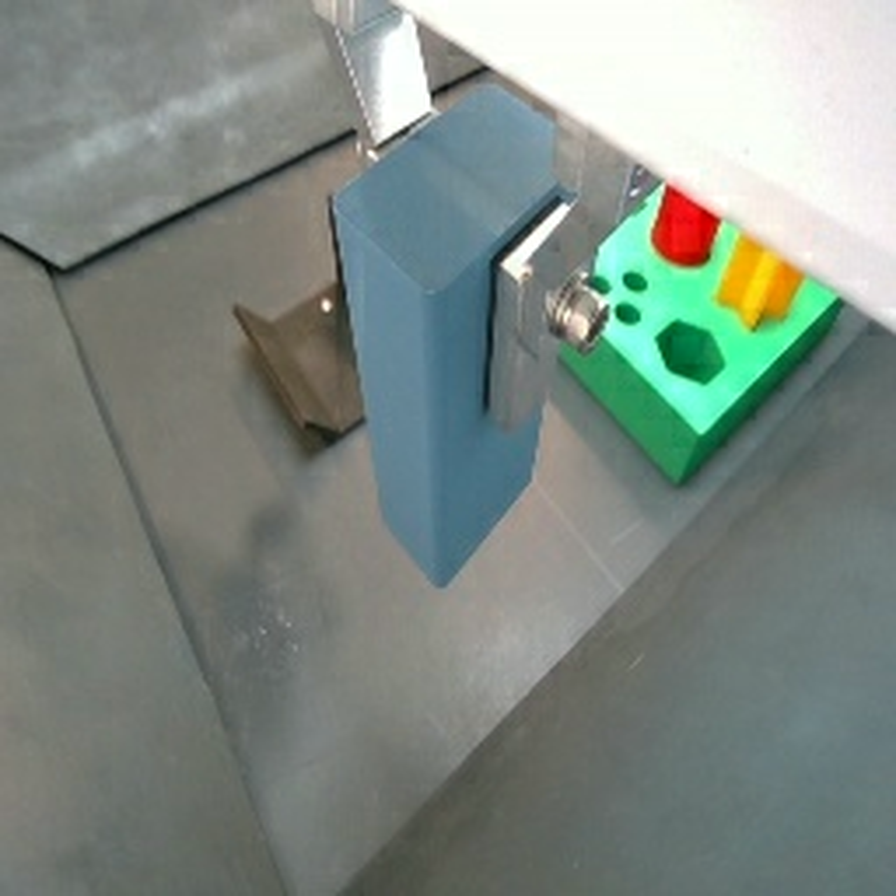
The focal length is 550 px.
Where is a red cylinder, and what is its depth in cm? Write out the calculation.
Pixel: (684, 232)
Edges: (659, 220), (712, 238)
Apparent size = sqrt((712 - 659)^2 + (238 - 220)^2) = 56 px
Real size ≈ 4.3 cm
Distance = focal length * real size / apparent size = 550 * 4.3 / 56 = 42.2 cm
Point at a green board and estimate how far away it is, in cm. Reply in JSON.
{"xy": [659, 362], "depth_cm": 40.9}
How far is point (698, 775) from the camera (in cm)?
23.1
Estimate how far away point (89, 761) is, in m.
0.268
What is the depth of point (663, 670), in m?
0.291
